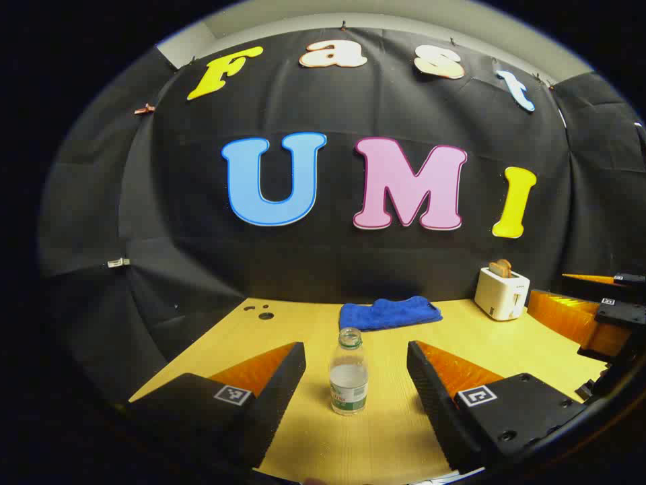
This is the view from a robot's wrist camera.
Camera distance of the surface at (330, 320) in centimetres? 63.9
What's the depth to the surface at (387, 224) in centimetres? 62.1
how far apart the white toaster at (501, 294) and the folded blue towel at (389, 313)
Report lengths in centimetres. 38.5
